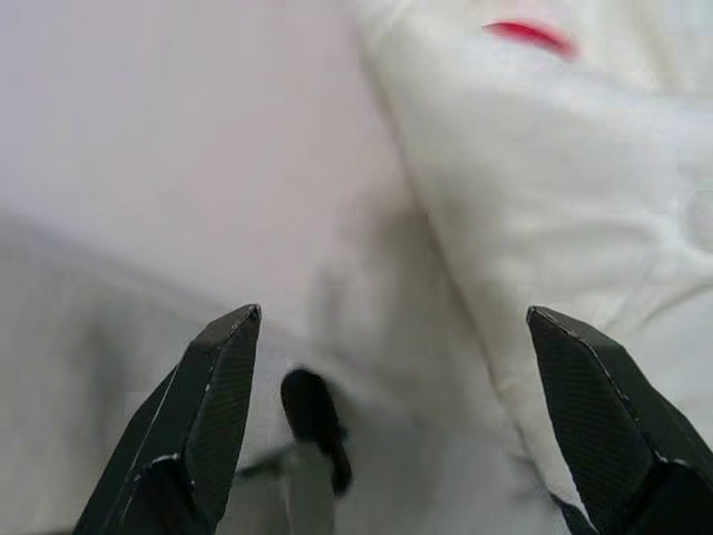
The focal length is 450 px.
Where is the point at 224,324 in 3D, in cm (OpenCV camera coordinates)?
(-2.9, 1.3, 9.8)

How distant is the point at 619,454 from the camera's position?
0.245 ft

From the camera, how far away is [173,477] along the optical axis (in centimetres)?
6.7

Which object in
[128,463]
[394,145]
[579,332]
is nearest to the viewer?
[128,463]

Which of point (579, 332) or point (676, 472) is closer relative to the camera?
point (676, 472)

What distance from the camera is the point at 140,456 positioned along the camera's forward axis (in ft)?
0.216

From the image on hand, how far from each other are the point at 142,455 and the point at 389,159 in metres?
0.219

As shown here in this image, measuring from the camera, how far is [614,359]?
82 mm

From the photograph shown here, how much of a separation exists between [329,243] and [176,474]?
208mm

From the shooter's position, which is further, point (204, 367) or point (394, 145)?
point (394, 145)

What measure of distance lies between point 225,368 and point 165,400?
13 mm

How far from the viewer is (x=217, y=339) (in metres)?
0.088

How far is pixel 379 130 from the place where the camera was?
0.259 metres

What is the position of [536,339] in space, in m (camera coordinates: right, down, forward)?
(0.044, 0.019, 0.111)

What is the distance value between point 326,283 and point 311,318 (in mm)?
25

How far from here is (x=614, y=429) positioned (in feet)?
0.247

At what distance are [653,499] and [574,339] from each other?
1.12 inches

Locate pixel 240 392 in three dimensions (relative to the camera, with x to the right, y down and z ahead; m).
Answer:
(-0.024, 0.027, 0.094)

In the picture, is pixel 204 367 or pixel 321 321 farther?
pixel 321 321

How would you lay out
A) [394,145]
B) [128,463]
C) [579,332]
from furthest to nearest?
[394,145] → [579,332] → [128,463]

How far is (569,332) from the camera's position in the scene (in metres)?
0.091

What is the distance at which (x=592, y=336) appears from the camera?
91 millimetres
